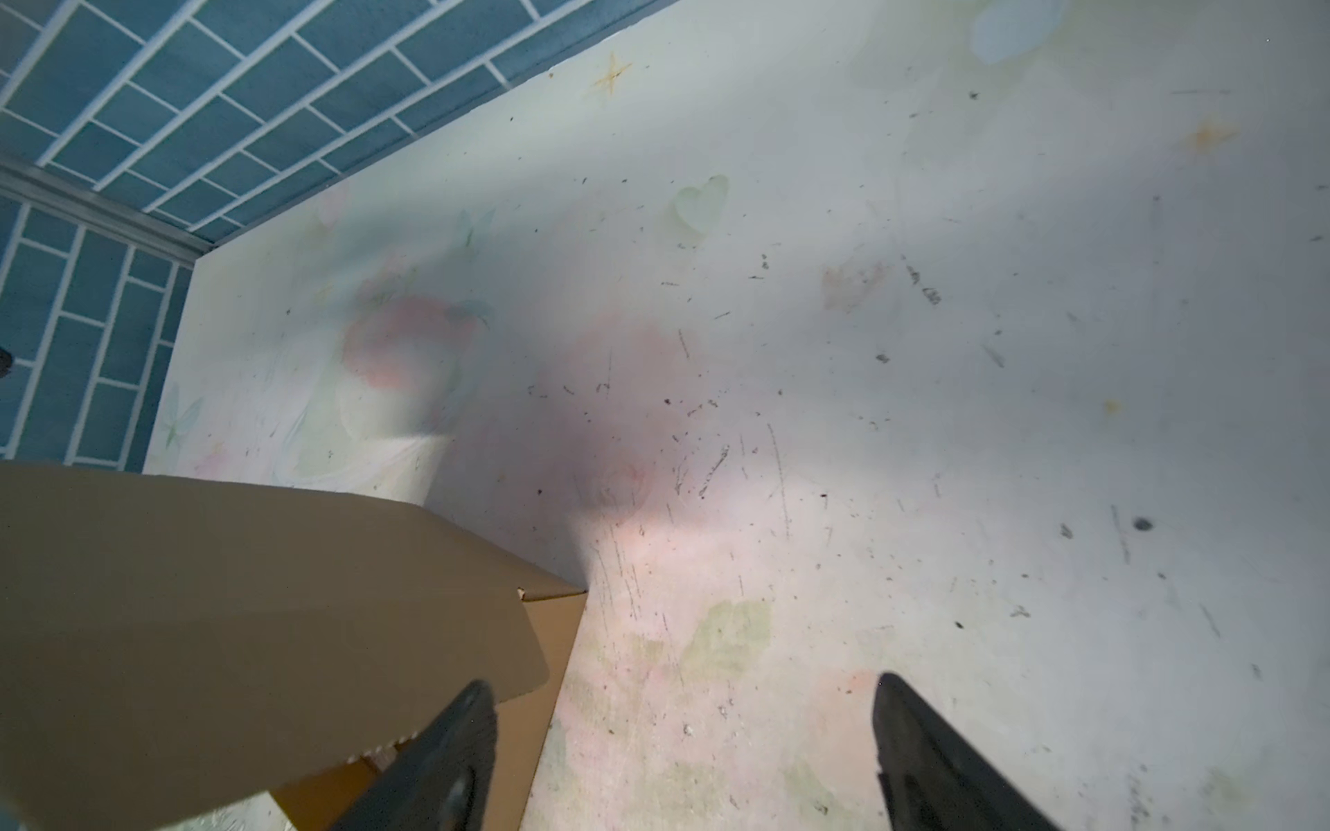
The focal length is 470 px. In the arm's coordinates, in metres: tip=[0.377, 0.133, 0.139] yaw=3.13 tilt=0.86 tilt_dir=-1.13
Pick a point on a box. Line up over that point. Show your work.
Box: pixel (237, 633)
Going straight down, the gripper lands at: (805, 636)
Gap right in the picture ~ -0.110 m
Gap up in the picture ~ 0.011 m
Picture right, in the arm's axes = (cos(yaw), sin(yaw)) = (cos(3.13), sin(3.13)) = (-1.000, 0.012)
Picture up, in the arm's axes = (-sin(yaw), cos(yaw)) = (-0.012, -1.000)
Move = gap right * picture right + gap up * picture up = -0.110 * (-1.000, 0.012) + 0.011 * (-0.012, -1.000) = (0.110, -0.012) m
New position = tip + move = (0.377, 0.133) + (0.110, -0.012) = (0.487, 0.121) m
Length of the move = sqrt(0.110**2 + (-0.012)**2) = 0.111 m
Lined up already (within 0.02 m)? 0.111 >= 0.02, so no
